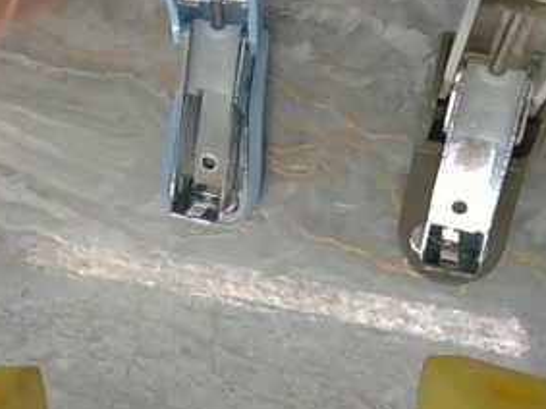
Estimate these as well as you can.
Q: Please tell me the depth of the point at (161,303) as seen from the camera. Measure in cm. Digits only.
A: 23.7
Q: Estimate the camera's range to the opened stapler at pixel (213,35). Measure in cm. Digits only.
A: 18.8
Q: how far past the beige stapler at pixel (502,103) is the point at (2,161), depth-wise
Measure in cm. Digits only.
A: 5.9
Q: How much distance separates the camera from the point at (176,392) (cm)? Digits only.
A: 24.7
Q: what's the real distance the opened stapler at pixel (213,35) to the beige stapler at pixel (502,103)
Measure in cm. Digits only.
A: 7.2
Q: What's the range from the camera to the point at (107,313) (cm)? Digits only.
A: 24.3
Q: What's the depth of the point at (386,406) in this frame (cm)? Digits only.
A: 23.2
